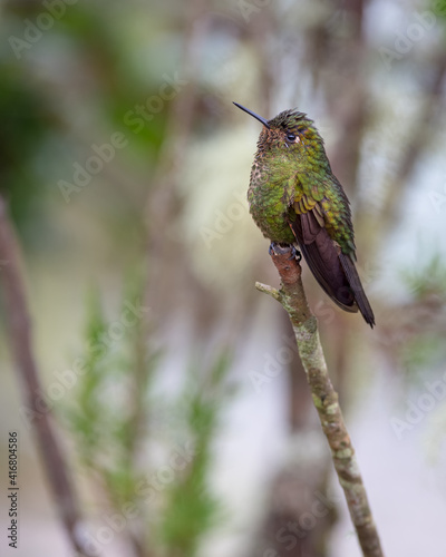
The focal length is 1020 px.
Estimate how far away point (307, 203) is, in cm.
36.4
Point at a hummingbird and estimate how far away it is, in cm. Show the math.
Location: (306, 205)
Opposite edges: (236, 103), (370, 325)
Span in the image = sqrt((370 - 236)**2 + (325 - 103)**2) = 259 px
Actual span ~ 9.2 cm
Depth = focal length * actual span / span in the image = 1020 * 9.2 / 259 = 36.2 cm
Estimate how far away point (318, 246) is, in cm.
36.0
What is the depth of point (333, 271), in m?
0.356
